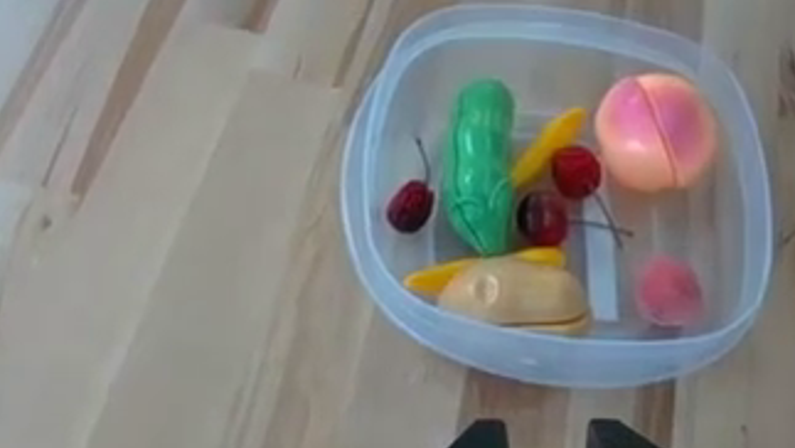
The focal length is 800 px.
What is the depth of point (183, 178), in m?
0.349
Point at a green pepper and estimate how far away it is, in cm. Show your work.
Position in the image: (478, 195)
Edges: (446, 167), (508, 167)
Size in the image = 508 - 446 = 62 px
Real size ≈ 2.6 cm
Depth = focal length · real size / size in the image = 800 · 2.6 / 62 = 33.5 cm
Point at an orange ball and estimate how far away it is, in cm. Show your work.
Position in the image: (655, 121)
Edges: (596, 132), (717, 132)
Size in the image = 717 - 596 = 121 px
Real size ≈ 5.2 cm
Depth = focal length · real size / size in the image = 800 · 5.2 / 121 = 34.4 cm
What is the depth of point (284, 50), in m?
0.388
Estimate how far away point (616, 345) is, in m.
0.286
